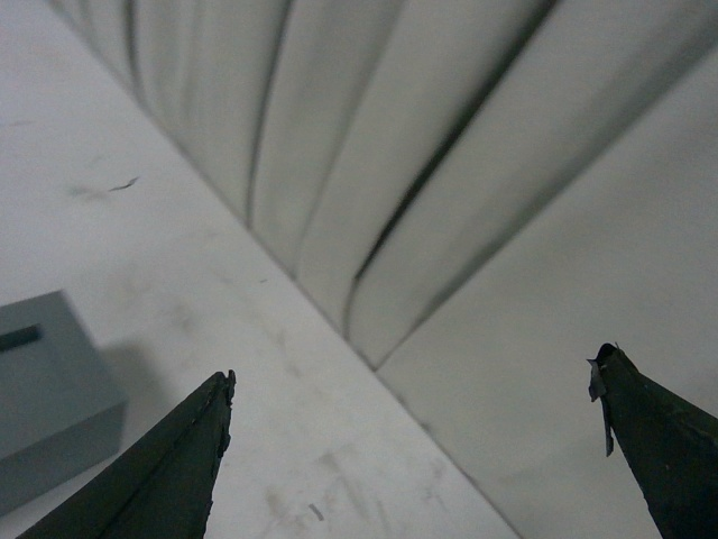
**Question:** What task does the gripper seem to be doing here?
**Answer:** It isn't clear, but the open, empty gripper may be about to handle the folded pale fabric in front of it.

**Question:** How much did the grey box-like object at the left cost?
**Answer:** The photo doesn't show its price, so I can't tell.

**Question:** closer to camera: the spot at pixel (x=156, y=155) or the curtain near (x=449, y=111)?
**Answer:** The closer one is the curtain near (x=449, y=111).

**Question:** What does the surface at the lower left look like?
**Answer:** Pale, with smudges and marks

